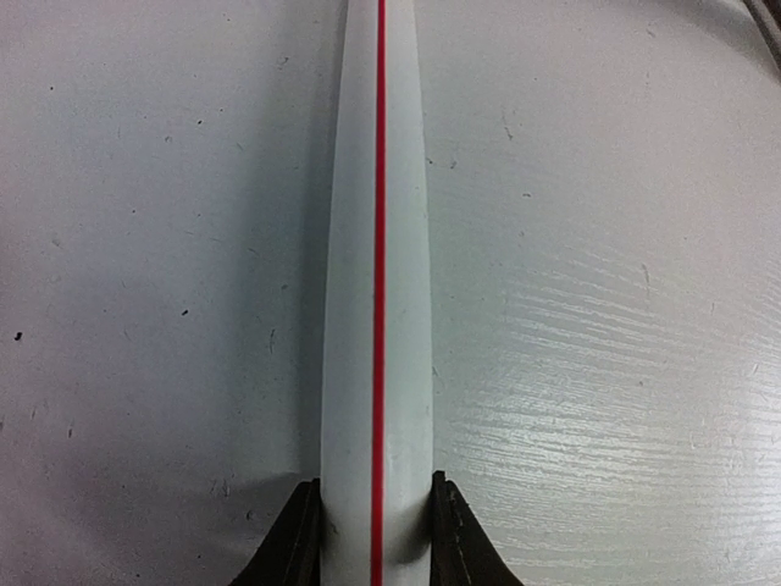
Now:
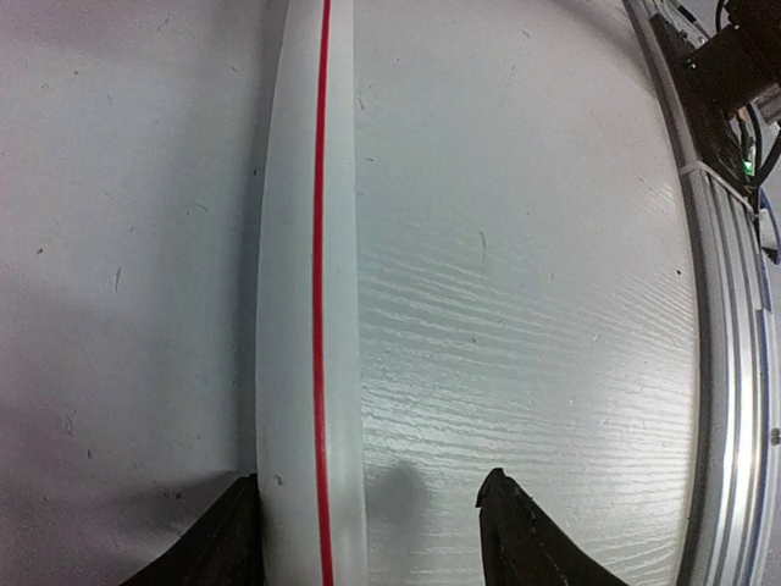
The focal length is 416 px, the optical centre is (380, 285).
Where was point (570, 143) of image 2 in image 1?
[716, 153]
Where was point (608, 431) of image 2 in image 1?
[762, 468]
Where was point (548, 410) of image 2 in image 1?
[708, 451]
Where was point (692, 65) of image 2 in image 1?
out of view
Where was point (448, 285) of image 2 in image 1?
[614, 326]
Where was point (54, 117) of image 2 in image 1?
[185, 172]
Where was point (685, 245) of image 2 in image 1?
out of view
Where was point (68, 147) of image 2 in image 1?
[205, 202]
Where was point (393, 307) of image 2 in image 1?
[562, 354]
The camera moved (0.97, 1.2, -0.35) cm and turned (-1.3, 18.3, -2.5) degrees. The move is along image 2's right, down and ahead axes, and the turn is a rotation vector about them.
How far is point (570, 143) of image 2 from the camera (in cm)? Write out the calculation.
In image 1: (716, 153)
Lens distortion: too large to triangulate
Depth by eye ≈ 17.7 cm
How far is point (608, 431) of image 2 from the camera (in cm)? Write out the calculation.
In image 1: (762, 468)
Lens distortion: too large to triangulate
Depth by eye ≈ 13.9 cm
